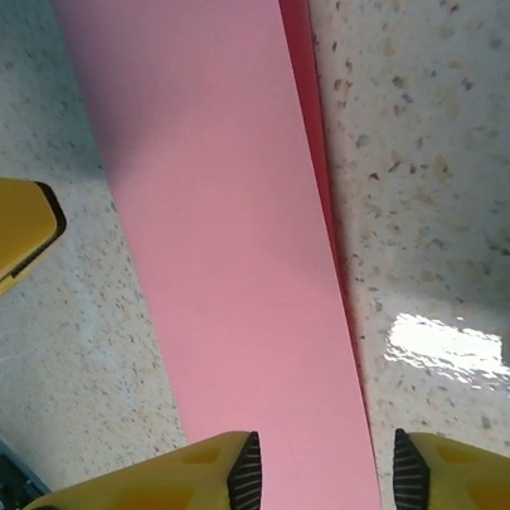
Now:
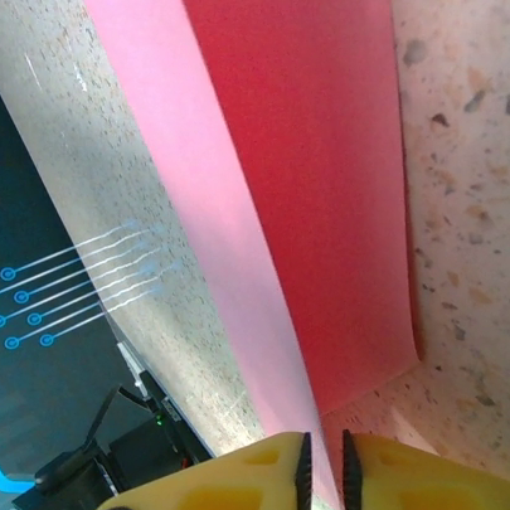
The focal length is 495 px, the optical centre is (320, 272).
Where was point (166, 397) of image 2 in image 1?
[29, 480]
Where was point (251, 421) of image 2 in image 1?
hidden
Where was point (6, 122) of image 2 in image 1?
out of view
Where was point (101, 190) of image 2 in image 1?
hidden
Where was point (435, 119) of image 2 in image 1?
[371, 176]
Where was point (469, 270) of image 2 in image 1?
[386, 262]
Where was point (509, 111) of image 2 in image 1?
[411, 172]
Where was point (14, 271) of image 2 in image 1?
out of view
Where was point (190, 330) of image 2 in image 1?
[103, 377]
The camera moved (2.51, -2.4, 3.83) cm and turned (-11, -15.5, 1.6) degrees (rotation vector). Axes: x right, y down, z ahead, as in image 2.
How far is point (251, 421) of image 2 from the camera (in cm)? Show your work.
Same point in image 1: hidden, so can't triangulate
Depth by eye ≈ 22.1 cm
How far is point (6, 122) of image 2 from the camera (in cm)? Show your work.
Same point in image 1: out of view, so can't triangulate
Depth by eye ≈ 60.6 cm
